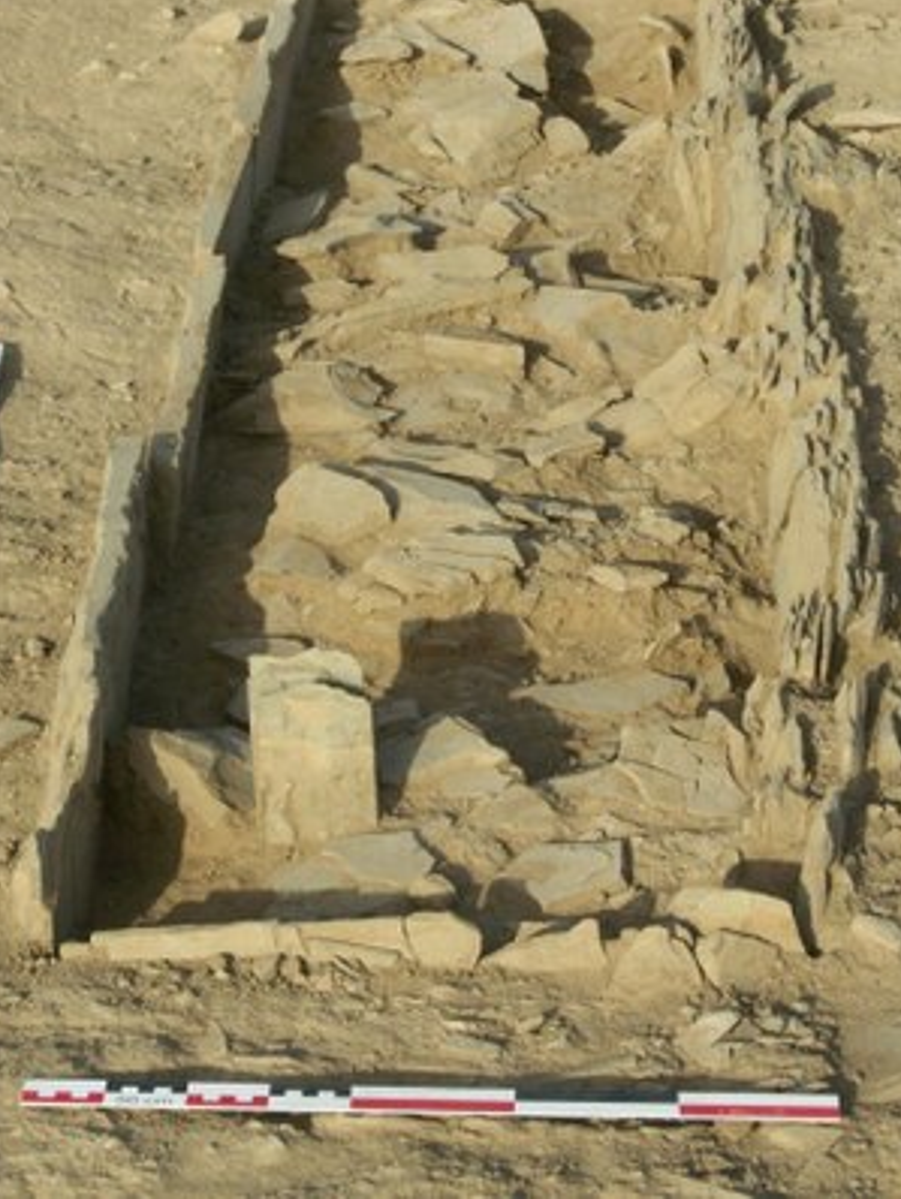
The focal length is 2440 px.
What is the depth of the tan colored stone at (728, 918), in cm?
575.8
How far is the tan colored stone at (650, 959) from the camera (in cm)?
569.5
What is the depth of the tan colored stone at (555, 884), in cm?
614.8
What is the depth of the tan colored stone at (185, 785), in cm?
647.3
